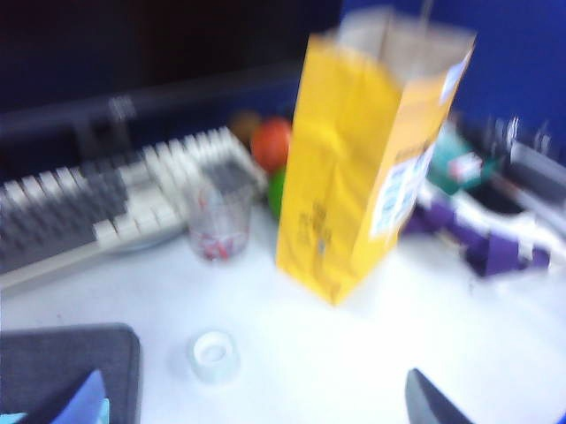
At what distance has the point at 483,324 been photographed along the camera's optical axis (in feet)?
1.511

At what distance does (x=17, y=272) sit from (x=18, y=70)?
0.205 m

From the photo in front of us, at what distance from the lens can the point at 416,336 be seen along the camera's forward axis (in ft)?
1.442

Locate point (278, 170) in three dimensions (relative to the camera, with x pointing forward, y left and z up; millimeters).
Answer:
(574, 18, 62)

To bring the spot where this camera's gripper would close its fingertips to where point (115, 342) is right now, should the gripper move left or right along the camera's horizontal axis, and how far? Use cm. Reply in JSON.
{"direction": "left", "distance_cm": 15.4}

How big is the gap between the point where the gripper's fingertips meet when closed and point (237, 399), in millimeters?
307

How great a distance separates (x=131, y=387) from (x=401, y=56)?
40.7cm

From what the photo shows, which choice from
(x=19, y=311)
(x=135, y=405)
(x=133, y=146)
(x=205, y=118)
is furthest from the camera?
(x=205, y=118)

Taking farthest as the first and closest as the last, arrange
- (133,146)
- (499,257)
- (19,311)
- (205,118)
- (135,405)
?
1. (205,118)
2. (133,146)
3. (499,257)
4. (19,311)
5. (135,405)

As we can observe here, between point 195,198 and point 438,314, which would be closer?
point 438,314

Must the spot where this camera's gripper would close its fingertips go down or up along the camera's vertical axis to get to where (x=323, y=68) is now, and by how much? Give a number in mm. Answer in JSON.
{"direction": "up", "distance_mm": 155}

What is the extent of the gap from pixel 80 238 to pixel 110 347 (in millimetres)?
145

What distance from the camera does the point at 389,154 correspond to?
1.053ft

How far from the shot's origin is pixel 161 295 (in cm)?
45.1

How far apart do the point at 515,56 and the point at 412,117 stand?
0.546m

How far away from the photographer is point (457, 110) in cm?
83.4

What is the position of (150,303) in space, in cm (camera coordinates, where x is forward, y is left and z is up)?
(44.1, 15.3, -9.9)

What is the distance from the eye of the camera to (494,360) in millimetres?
425

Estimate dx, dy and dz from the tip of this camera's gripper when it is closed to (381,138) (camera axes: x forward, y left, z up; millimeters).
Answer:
(218, -80, 96)

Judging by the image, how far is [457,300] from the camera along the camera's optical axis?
0.485m

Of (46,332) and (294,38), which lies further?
(294,38)

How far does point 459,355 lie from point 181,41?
447 millimetres

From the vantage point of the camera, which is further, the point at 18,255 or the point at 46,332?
the point at 18,255

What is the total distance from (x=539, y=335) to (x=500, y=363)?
7.2 centimetres

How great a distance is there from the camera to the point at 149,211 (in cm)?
50.2

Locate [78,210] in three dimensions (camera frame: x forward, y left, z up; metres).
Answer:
(0.481, 0.253, 0.003)

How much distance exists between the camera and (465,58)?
1.080ft
